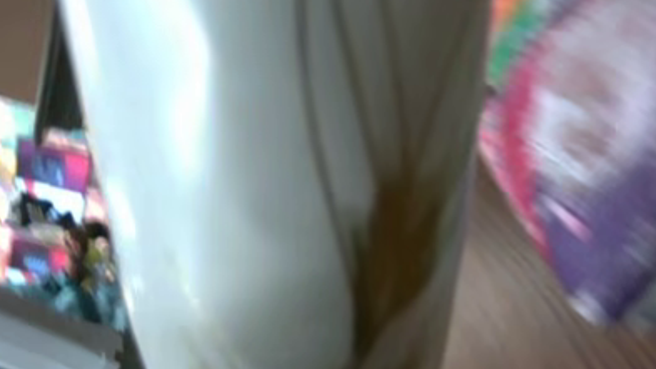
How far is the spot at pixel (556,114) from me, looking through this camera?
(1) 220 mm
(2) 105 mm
(1) 220 mm
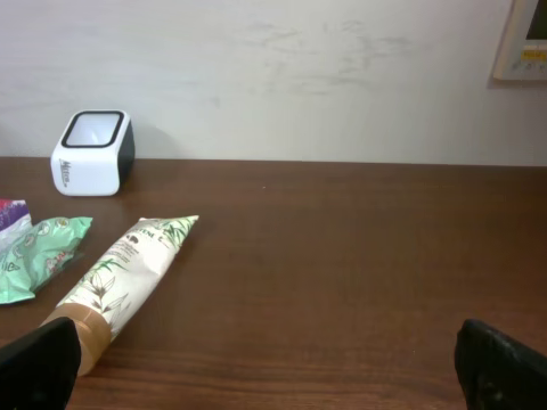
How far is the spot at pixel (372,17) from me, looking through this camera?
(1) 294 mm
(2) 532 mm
(2) 532 mm
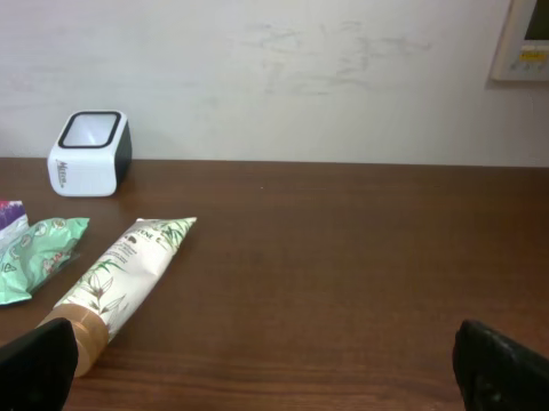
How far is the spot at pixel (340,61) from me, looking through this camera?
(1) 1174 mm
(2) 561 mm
(2) 561 mm
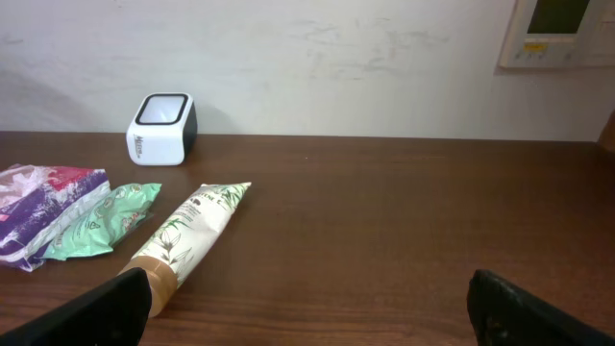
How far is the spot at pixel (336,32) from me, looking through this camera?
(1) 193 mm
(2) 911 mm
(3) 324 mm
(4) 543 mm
(4) 543 mm
